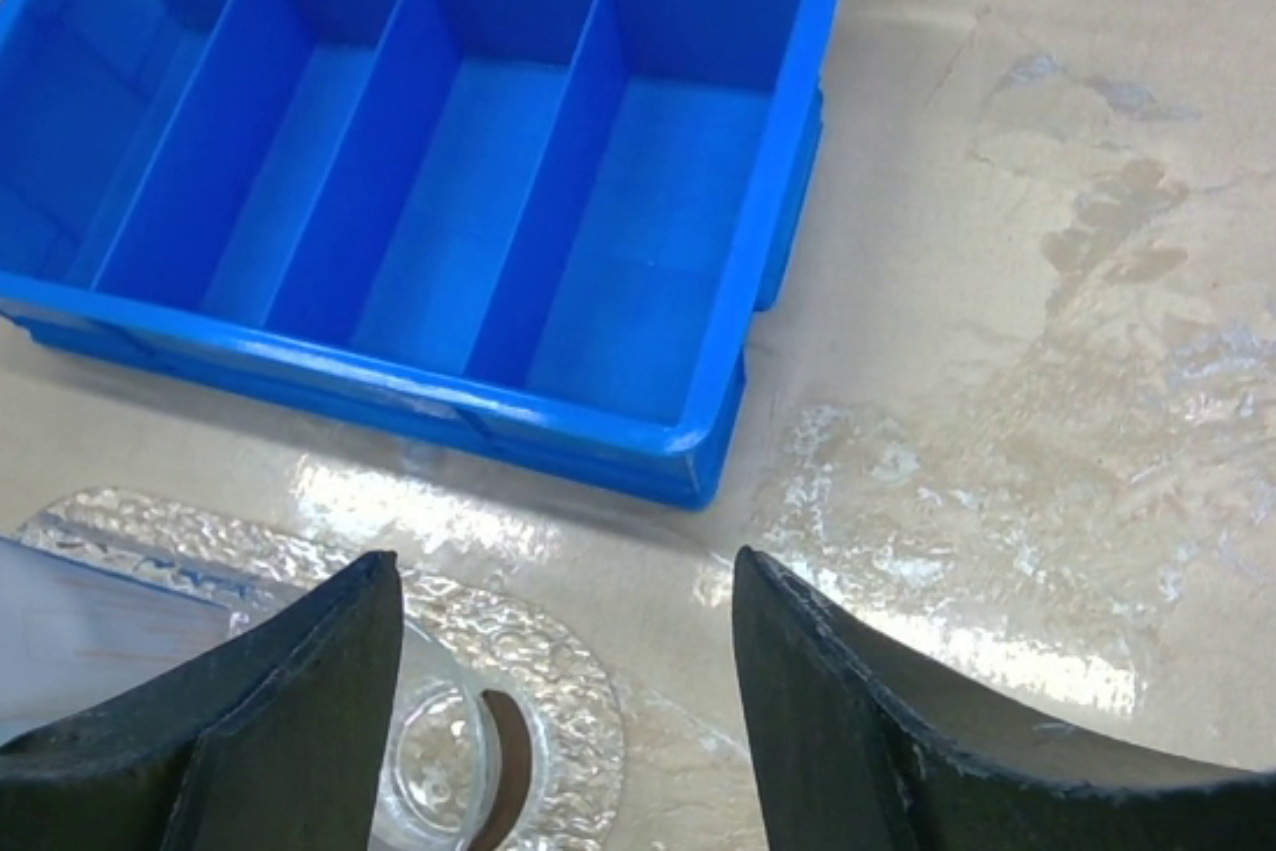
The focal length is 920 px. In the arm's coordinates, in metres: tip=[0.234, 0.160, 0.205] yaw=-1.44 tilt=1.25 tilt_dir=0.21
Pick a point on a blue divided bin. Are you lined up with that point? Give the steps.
Blue divided bin: pixel (442, 168)
Where the gripper would land if lowered vertically: (694, 701)
Gap right in the image ≈ -0.097 m
Gap up in the image ≈ 0.233 m
Image right, in the arm's axes = (cos(yaw), sin(yaw)) = (cos(-1.44), sin(-1.44)) = (0.130, -0.991)
Image up, in the arm's axes = (-sin(yaw), cos(yaw)) = (0.991, 0.130)
Move = gap right * image right + gap up * image up = -0.097 * (0.130, -0.991) + 0.233 * (0.991, 0.130) = (0.218, 0.126) m
Goal = tip + move = (0.234, 0.160) + (0.218, 0.126) = (0.452, 0.286) m
Distance to move = sqrt(0.218^2 + 0.126^2) = 0.252 m
Lined up (within 0.02 m)? 0.252 >= 0.02, so no
